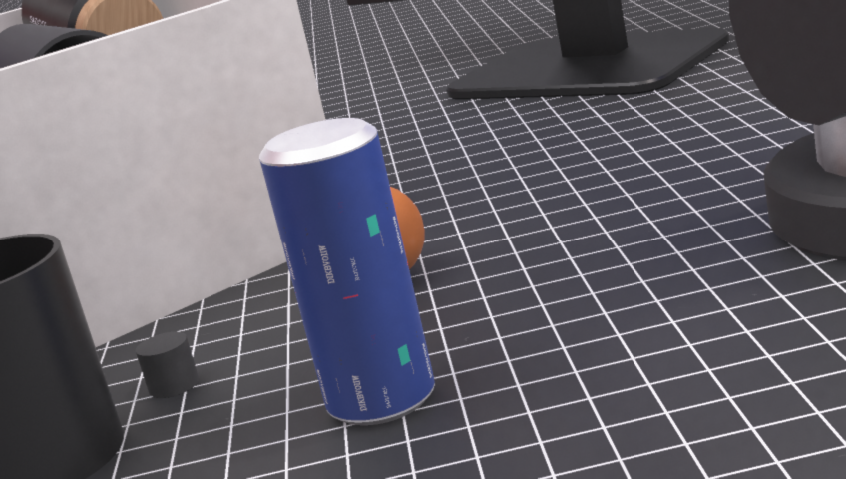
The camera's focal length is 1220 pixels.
> I'd like the distance from the camera to the cap located at x=167, y=364.
Looks like 63 centimeters.
> Ranking the monitor located at x=588, y=57 and the can located at x=348, y=268 by distance from the camera, which comes out farther?
The monitor is further.
> Give the 3D distance separating the monitor located at x=588, y=57 and the can located at x=348, y=268.
About 63 centimeters.
> Point x=148, y=149 — depth?
Roughly 72 centimeters.
